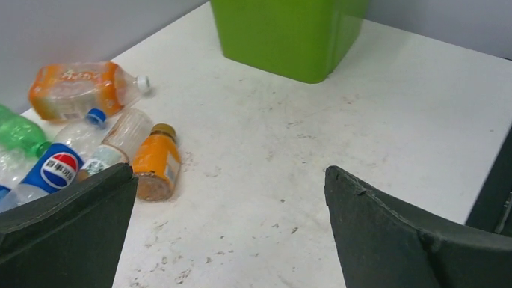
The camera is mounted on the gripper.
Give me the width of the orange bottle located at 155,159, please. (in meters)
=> 0.070 meters
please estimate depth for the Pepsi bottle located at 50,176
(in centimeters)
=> 44.4 centimeters
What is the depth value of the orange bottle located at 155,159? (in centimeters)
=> 43.5 centimeters
